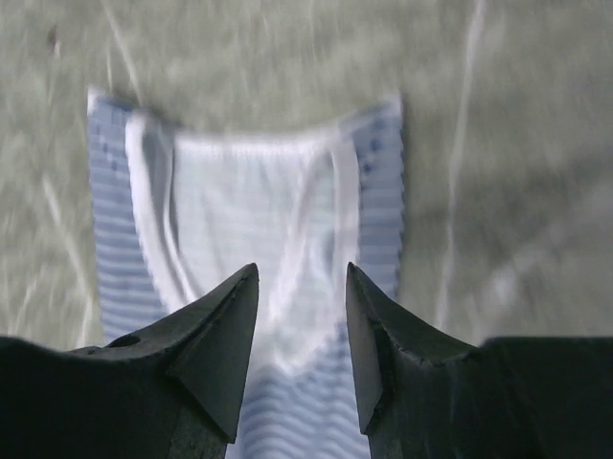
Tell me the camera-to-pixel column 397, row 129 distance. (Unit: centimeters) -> 18.4
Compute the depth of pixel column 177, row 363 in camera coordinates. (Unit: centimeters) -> 6.4
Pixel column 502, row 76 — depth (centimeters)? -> 16.7
